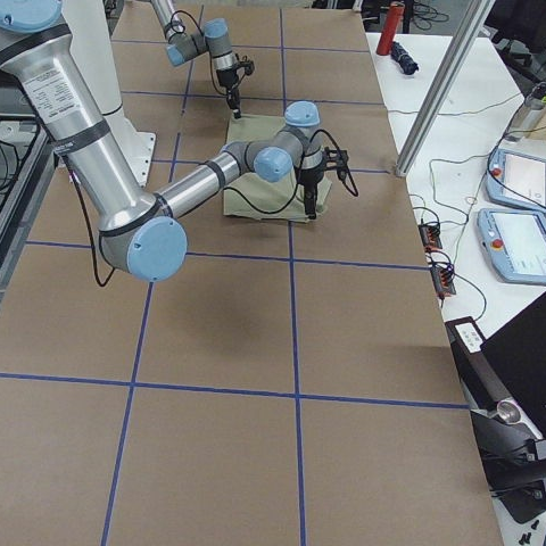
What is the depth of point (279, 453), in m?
0.932
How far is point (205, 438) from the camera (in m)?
0.950
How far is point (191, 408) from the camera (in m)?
0.984
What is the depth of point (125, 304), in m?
1.148
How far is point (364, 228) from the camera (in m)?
1.308
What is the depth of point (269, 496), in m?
0.883
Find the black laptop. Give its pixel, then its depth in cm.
(534, 355), 87.5 cm
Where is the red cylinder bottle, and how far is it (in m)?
(393, 17), 1.950 m
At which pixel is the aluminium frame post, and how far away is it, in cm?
(476, 17), 101.2 cm
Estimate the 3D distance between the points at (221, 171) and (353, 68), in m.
1.223
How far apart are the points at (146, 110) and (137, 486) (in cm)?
131.0
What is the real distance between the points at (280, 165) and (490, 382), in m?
0.765
